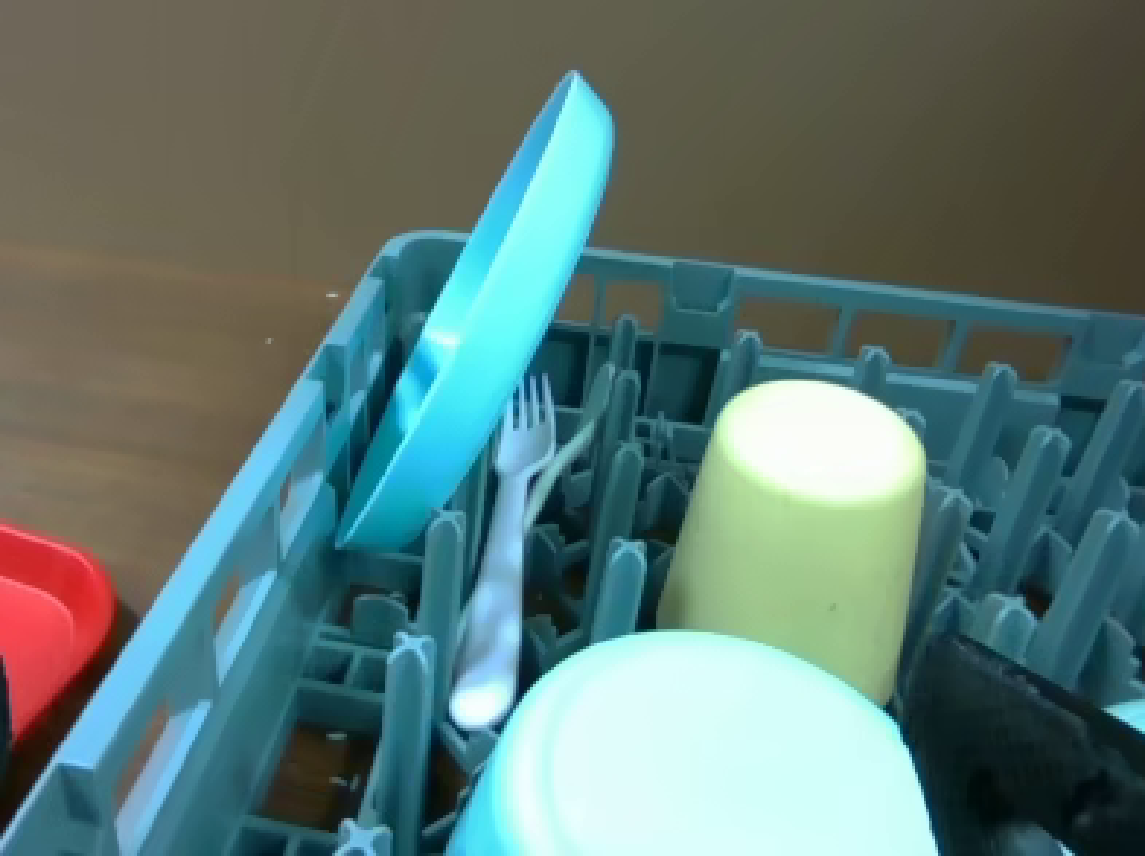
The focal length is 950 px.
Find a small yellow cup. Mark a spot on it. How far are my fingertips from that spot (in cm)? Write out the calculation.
Where the fingertips would meet: at (455, 676), depth: about 9.5 cm
Small yellow cup: at (799, 534), depth: about 24.8 cm
Forward = object depth - fingertip depth = 24.8 - 9.5 = 15.3 cm
Right of the fingertips: about 9.0 cm
Down from the fingertips: about 1.9 cm
Distance = sqrt(forward^2 + right^2 + down^2) = sqrt(15.3^2 + 9.0^2 + 1.9^2) = 17.9 cm
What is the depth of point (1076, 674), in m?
0.326
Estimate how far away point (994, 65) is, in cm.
51.8
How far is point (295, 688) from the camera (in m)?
0.306
